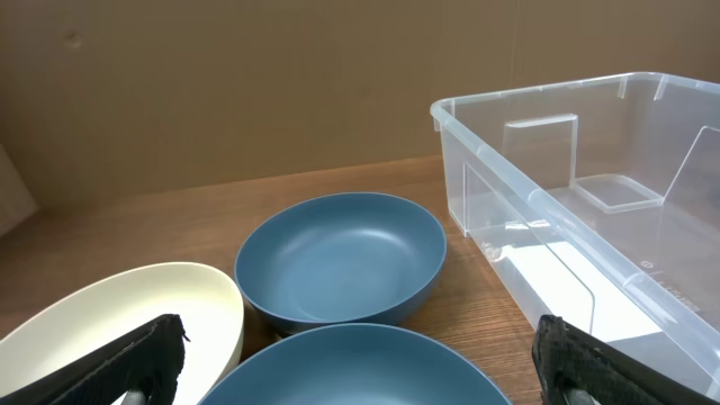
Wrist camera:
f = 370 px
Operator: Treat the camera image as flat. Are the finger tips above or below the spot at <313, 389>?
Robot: above
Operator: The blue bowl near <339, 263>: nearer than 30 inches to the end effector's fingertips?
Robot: yep
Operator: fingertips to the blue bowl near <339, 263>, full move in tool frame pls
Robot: left 1.0 inches / down 6.4 inches / forward 10.1 inches
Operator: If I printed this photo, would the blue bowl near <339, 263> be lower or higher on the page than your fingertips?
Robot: higher
